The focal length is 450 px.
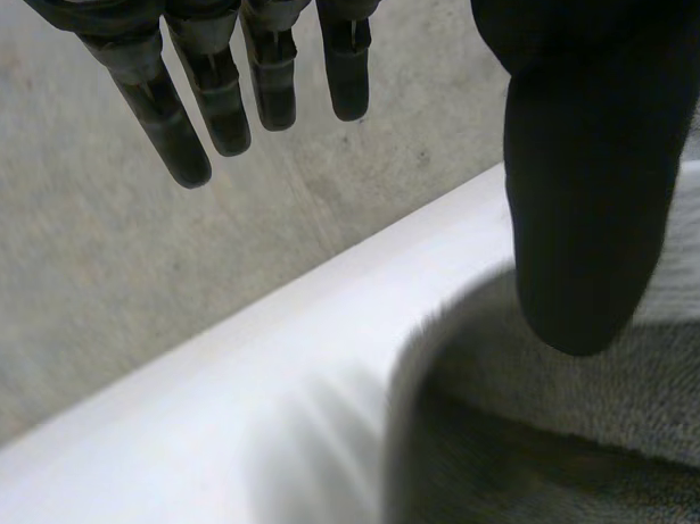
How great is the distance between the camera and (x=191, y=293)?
63.2cm

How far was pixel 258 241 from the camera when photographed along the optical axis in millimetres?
658

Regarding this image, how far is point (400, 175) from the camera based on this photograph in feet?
2.386

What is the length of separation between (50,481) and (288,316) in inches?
11.07

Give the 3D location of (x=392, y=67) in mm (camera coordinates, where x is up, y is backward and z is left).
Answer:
(308, -704, -67)

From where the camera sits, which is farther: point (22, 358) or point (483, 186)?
point (483, 186)

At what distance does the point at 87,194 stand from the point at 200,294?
0.635 ft

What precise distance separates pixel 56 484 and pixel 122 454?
0.067 meters

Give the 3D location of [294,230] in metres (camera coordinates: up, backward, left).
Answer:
(0.048, -0.675, 0.084)

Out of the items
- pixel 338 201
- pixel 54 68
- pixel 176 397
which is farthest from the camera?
pixel 338 201

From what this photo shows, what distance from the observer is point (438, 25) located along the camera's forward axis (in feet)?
2.380

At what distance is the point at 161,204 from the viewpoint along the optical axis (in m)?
0.607

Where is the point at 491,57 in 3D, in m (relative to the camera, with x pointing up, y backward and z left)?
(0.355, -0.767, -0.244)

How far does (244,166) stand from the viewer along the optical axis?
2.101 ft

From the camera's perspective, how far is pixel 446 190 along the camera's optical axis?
75.8 cm

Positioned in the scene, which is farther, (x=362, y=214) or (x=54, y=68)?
(x=362, y=214)

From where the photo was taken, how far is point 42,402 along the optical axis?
580 mm

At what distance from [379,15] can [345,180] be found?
26.1 centimetres

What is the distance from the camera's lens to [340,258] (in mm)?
675

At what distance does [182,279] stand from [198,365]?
147mm

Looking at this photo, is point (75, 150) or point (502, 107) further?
point (502, 107)

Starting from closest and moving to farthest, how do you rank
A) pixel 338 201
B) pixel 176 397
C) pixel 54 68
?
pixel 176 397
pixel 54 68
pixel 338 201

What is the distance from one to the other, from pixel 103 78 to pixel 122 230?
0.633 feet
